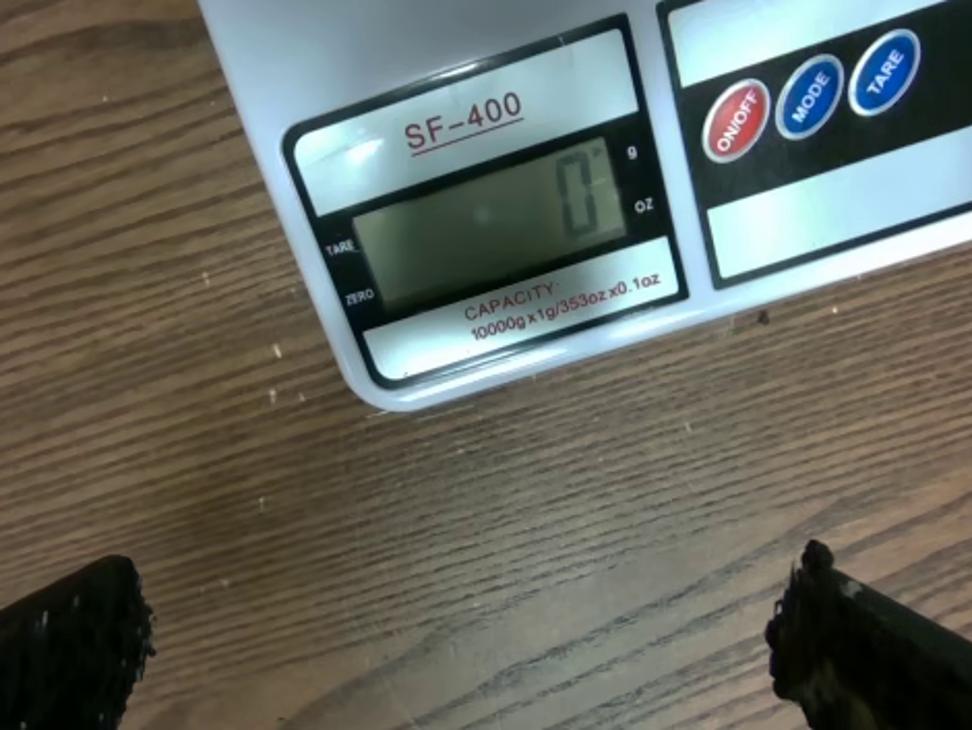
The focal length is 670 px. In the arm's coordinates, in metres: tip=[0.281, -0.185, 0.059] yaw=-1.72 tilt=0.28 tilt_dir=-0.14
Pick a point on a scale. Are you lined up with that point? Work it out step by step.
Scale: at (582, 164)
Where the gripper would land: (473, 450)
Error right in the image ≈ 0.021 m
Error up in the image ≈ 0.065 m
Image right, in the arm's axes = (cos(yaw), sin(yaw)) = (cos(-1.72), sin(-1.72)) = (-0.149, -0.989)
Image up, in the arm's axes = (-sin(yaw), cos(yaw)) = (0.989, -0.149)
Move = error right × image right + error up × image up = 0.021 × (-0.149, -0.989) + 0.065 × (0.989, -0.149) = (0.061, -0.030) m
Target = tip + move = (0.281, -0.185) + (0.061, -0.030) = (0.342, -0.215) m
Length of the move = √(0.061² + (-0.030)²) = 0.068 m
Lined up (within 0.02 m)? 0.068 ≥ 0.02, so no
